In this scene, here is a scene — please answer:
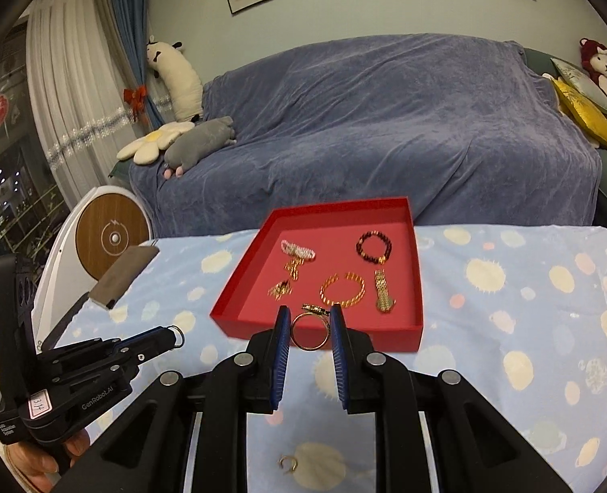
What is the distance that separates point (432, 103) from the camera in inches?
33.93

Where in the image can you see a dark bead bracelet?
(373,247)

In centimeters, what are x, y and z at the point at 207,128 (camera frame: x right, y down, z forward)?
(-51.8, -63.4, 115.9)

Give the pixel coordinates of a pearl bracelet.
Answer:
(297, 249)

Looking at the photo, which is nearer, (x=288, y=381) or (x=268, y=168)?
(x=288, y=381)

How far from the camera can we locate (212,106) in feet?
4.531

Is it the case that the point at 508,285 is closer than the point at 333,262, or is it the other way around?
the point at 508,285

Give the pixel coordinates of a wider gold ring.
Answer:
(309, 335)

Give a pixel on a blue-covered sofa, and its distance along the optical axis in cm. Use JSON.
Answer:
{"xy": [389, 127], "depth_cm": 83.0}

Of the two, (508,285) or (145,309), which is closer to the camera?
(508,285)

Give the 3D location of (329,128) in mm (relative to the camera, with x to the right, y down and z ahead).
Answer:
(112, -526, 1015)

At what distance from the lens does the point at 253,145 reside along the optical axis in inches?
43.30

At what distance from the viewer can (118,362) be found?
0.378ft

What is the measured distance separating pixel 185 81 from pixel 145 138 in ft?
2.010

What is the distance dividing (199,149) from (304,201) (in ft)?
2.245

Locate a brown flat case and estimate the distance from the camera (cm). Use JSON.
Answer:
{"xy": [121, 278], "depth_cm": 47.4}

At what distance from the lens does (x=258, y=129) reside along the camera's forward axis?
1.224 meters

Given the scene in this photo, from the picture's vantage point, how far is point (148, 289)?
433 mm

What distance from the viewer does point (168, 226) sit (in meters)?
1.166

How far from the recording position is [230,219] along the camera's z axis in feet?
3.345

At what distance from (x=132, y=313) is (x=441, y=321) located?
1.689 feet

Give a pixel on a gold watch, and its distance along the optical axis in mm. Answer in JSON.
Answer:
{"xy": [383, 296], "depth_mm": 286}

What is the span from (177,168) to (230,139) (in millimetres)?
354
